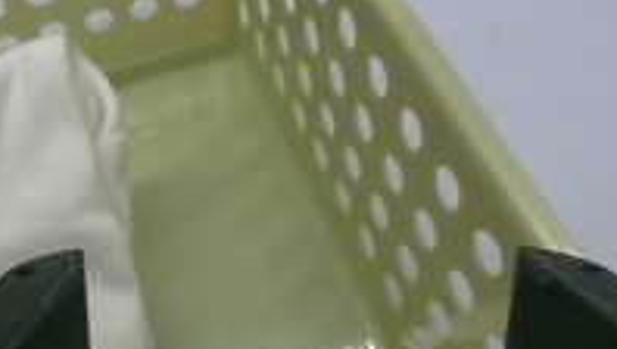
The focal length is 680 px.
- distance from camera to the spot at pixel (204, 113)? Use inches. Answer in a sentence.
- From the lens, the spot at pixel (204, 113) is about 8.9 in away.
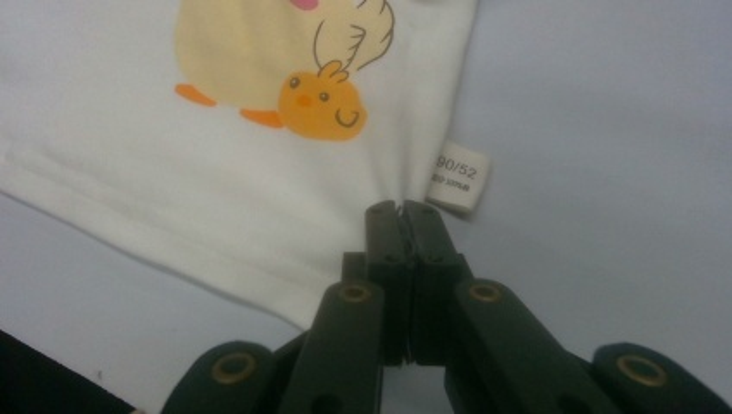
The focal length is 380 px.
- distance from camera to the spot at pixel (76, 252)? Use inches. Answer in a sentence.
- From the lens, the spot at pixel (76, 252) is about 5.9 in away.
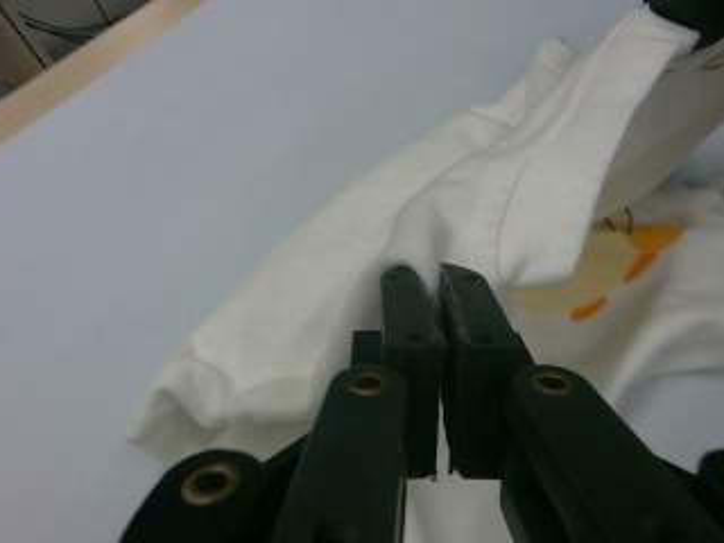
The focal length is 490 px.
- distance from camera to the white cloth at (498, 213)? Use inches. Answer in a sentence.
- From the lens, the white cloth at (498, 213) is about 4.0 in away.
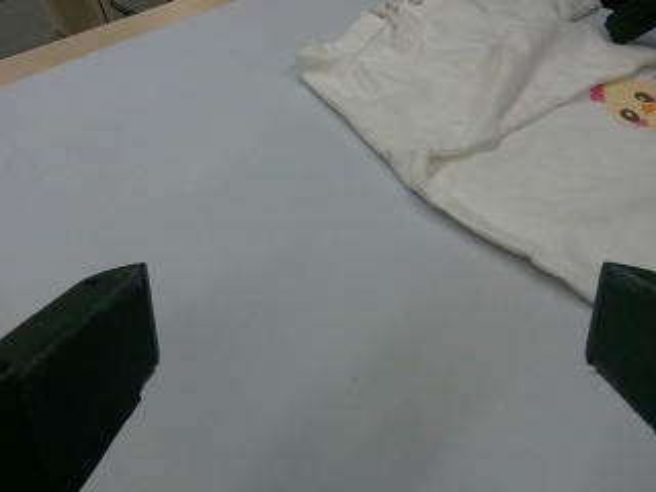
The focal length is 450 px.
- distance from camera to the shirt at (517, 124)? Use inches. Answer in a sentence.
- From the lens, the shirt at (517, 124) is about 11.8 in away.
